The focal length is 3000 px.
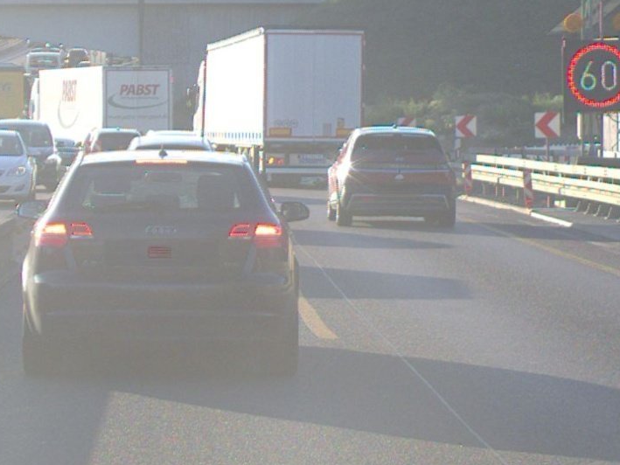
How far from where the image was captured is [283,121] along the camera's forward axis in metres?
73.8

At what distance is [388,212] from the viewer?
47.3 metres

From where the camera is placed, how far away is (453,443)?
15.1 meters

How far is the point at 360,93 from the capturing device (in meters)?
74.2

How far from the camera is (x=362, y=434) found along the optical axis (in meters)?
15.4

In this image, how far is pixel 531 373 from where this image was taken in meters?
19.4

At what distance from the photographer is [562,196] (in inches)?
2152

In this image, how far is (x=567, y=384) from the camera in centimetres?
1875
